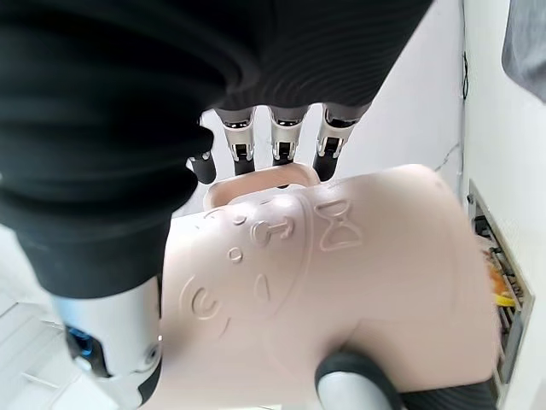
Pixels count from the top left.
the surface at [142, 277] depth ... 6.7 centimetres
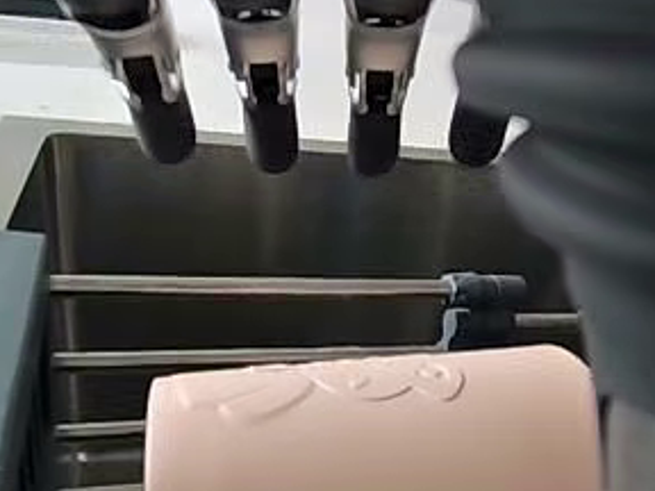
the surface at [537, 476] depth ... 14.3 centimetres
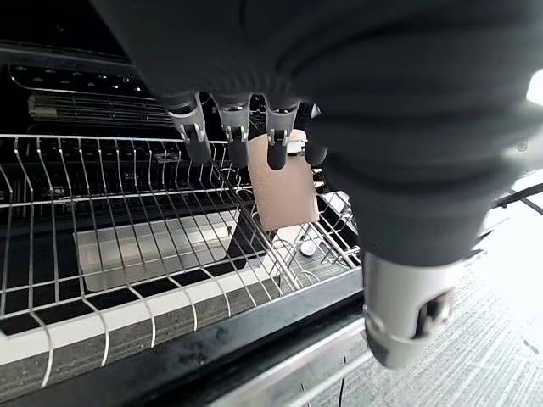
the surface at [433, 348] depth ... 88.8 centimetres
